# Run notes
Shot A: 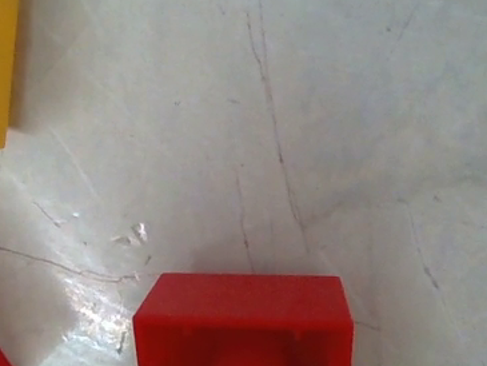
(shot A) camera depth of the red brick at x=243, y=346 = 2.9 inches
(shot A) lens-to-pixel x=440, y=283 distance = 3.7 inches
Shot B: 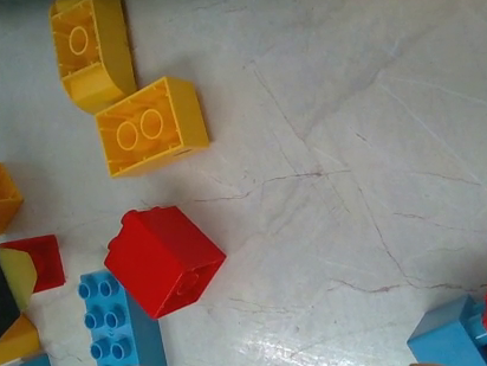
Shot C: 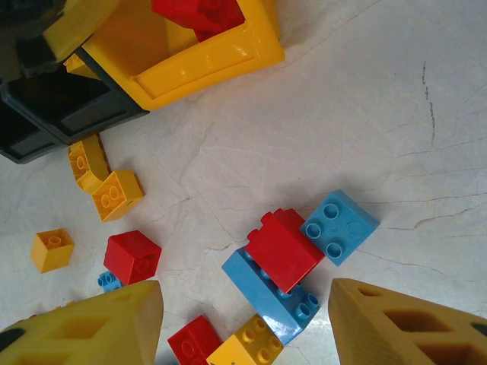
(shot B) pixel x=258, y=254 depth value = 8.3 inches
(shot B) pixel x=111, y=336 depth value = 9.4 inches
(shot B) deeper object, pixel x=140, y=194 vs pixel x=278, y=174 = pixel x=140, y=194
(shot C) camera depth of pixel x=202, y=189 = 9.9 inches
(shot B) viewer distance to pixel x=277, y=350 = 8.2 inches
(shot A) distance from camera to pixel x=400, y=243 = 3.7 inches
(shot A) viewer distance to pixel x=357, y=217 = 3.7 inches
